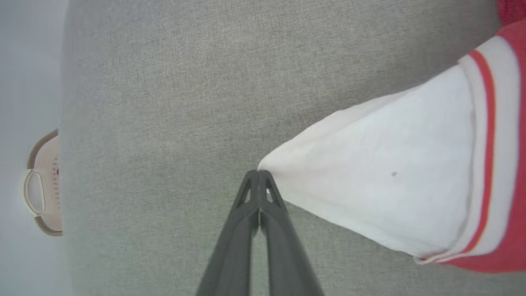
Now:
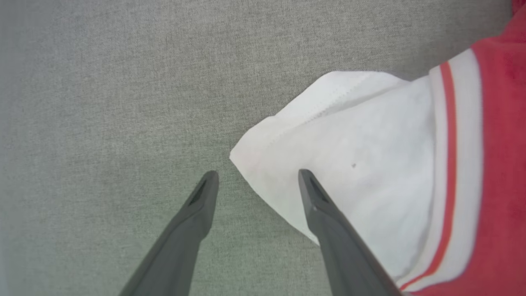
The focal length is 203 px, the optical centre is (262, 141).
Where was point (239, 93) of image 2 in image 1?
[268, 95]
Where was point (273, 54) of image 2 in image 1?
[295, 62]
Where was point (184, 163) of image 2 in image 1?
[226, 155]
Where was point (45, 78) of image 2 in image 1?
[108, 94]
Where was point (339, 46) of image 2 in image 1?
[349, 52]
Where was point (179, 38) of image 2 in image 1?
[217, 55]
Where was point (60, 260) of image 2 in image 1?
[121, 244]
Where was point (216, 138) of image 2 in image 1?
[251, 133]
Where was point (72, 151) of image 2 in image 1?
[132, 151]
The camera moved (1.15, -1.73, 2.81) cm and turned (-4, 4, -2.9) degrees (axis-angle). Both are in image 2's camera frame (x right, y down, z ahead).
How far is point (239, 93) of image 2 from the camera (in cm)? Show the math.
In image 1: (268, 95)
Lens distortion: small
With the camera's turn undone = (268, 95) rotated by (4, -4, 2.9) degrees = (257, 80)
Shift in x = 257 - 239 = 18 px
Pixels from centre = 257 - 262 = -5 px
Depth = (focal length * move right - pixels from centre * move ahead) / shift = (203 * 1.15 - (-5) * 2.81) / 18 = (233.45 - (-14.05)) / 18 = 247.5 / 18 = 13.8 cm
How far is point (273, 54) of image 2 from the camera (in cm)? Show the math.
In image 1: (295, 62)
Lens distortion: small
With the camera's turn undone = (295, 62) rotated by (4, -4, 2.9) degrees = (286, 48)
Shift in x = 286 - 273 = 13 px
Pixels from centre = 286 - 262 = 24 px
Depth = (focal length * move right - pixels from centre * move ahead) / shift = (203 * 1.15 - 24 * 2.81) / 13 = (233.45 - 67.44) / 13 = 166.01 / 13 = 12.8 cm
